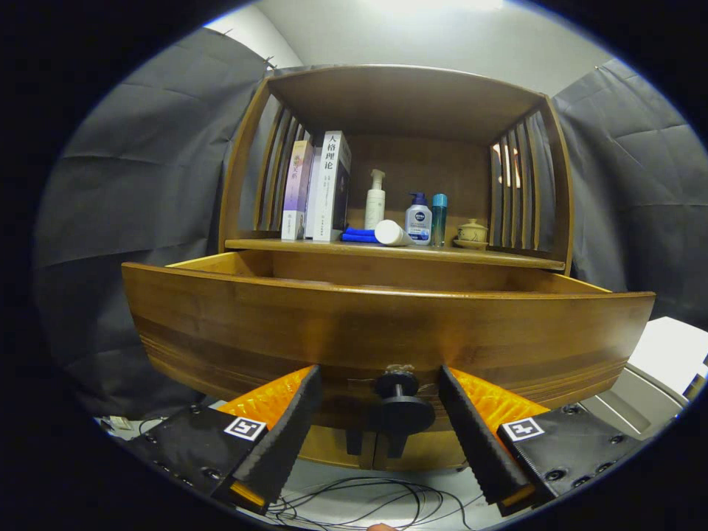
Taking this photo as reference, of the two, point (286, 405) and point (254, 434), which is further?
point (286, 405)

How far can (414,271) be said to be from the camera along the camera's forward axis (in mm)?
395

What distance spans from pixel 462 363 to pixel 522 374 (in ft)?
0.183

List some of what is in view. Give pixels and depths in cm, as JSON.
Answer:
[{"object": "countertop stand books", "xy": [322, 187], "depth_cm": 45.1}, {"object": "white pump bottle", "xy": [374, 200], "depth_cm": 53.8}, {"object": "blue-capped bottle", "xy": [418, 218], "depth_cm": 52.6}, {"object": "wooden countertop", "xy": [499, 257], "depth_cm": 29.0}, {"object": "small lidded pot", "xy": [472, 234], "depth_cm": 52.9}]

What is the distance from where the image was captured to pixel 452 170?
60.2cm

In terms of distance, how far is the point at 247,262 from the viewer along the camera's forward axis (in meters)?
0.358

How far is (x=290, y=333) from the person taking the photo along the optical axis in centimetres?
13.9

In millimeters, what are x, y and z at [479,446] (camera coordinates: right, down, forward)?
(45, 82, 58)

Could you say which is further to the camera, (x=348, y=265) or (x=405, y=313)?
(x=348, y=265)

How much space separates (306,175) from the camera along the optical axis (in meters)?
0.470

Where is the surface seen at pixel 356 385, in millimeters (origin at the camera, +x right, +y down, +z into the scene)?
(-1, 89, 139)

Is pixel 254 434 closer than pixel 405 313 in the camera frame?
Yes

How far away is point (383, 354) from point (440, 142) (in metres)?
0.706

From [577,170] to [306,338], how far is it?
1443 mm

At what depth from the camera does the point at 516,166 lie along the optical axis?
0.433 m

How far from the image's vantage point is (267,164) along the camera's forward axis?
1.401 feet

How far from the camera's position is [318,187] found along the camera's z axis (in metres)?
0.452

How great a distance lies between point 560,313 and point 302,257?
383 mm
